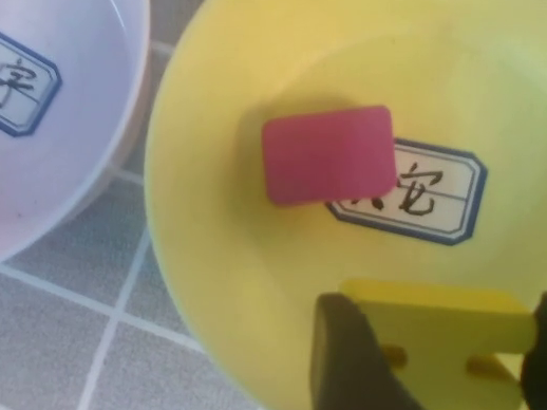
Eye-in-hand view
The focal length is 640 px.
The estimated width of the pink block is 2.3 cm.
In this image, the depth of the pink block is roughly 16.5 cm.
Straight-line distance, the bowl @ (221, 276) to the pink block @ (328, 154): 4.2 cm.
